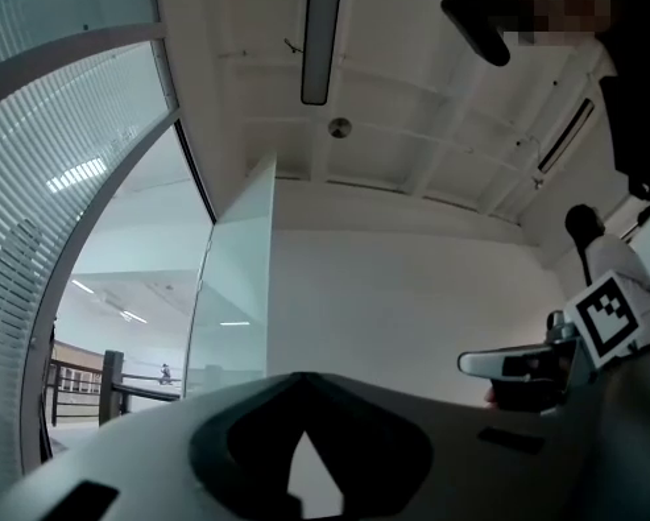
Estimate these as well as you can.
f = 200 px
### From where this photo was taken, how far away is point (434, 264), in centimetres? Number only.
198

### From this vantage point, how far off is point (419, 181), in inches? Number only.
100

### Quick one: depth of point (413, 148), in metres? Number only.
2.39

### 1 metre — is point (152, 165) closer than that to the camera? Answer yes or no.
no

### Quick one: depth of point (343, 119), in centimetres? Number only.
141

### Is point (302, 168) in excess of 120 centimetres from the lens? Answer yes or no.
yes

